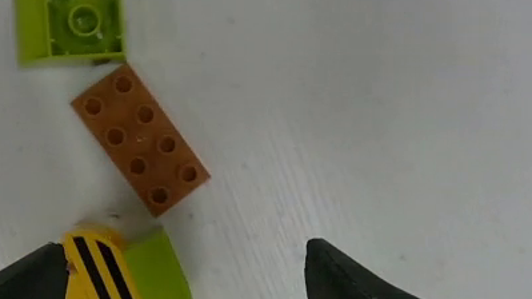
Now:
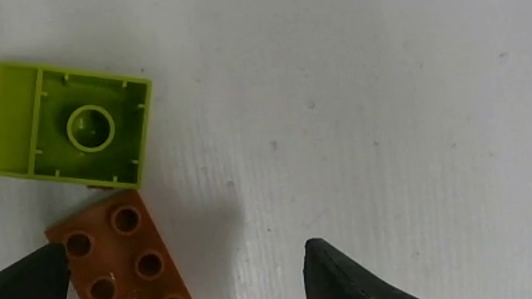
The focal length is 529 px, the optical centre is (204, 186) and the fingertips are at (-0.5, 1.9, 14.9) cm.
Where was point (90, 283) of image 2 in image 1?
[105, 132]
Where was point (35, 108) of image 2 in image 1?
[45, 12]
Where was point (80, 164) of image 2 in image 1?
[82, 45]
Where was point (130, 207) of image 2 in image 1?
[124, 75]
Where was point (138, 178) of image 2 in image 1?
[122, 47]
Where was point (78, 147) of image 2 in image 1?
[78, 34]
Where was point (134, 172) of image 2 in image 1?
[119, 44]
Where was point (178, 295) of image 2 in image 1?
[170, 135]
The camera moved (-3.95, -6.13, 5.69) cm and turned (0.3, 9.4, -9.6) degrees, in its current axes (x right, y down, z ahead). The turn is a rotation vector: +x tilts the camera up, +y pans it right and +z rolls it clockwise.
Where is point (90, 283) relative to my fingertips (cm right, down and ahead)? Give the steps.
Match in image 1: (105, 132)
Lens distortion: small
With the camera's turn undone = (105, 132) rotated by (-0.3, -9.4, 9.6) degrees = (23, 109)
Shift in y = 109 − 283 = -174 px
Pixels from centre = 109 − 186 = -77 px
Depth = (focal length × move down − pixels from centre × move ahead) / shift = (529 × (-6.13) − (-77) × 5.69) / (-174) = (-3242.77 − (-438.13)) / (-174) = -2804.64 / (-174) = 16.1 cm
Right of the camera = (x − centre x) × depth / focal length = (90 − 204) × 16.1 / 529 = -3.5 cm
Down from the camera = (y − centre y) × depth / focal length = (283 − 186) × 16.1 / 529 = 3.0 cm
Offset = (right, down, depth) − fingertips = (-3.5, 3.0, 16.1) − (-0.5, 1.9, 14.9) = (-3.0, 1.1, 1.2) cm
Would closing now pinch that exact spot? maybe
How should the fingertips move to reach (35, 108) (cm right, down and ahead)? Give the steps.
Match in image 1: (45, 12)
Lens distortion: small
With the camera's turn undone = (45, 12) rotated by (-0.3, -9.4, 9.6) degrees = (-21, -29)
Shift in y = -29 − 108 = -137 px
Pixels from centre = -29 − 186 = -215 px
Depth = (focal length × move down − pixels from centre × move ahead) / shift = (529 × (-6.13) − (-215) × 5.69) / (-137) = (-3242.77 − (-1223.35)) / (-137) = -2019.42 / (-137) = 14.7 cm
Right of the camera = (x − centre x) × depth / focal length = (35 − 204) × 14.7 / 529 = -4.7 cm
Down from the camera = (y − centre y) × depth / focal length = (108 − 186) × 14.7 / 529 = -2.2 cm
Offset = (right, down, depth) − fingertips = (-4.7, -2.2, 14.7) − (-0.5, 1.9, 14.9) = (-4.2, -4.1, -0.2) cm
Would closing now pinch that exact spot? no
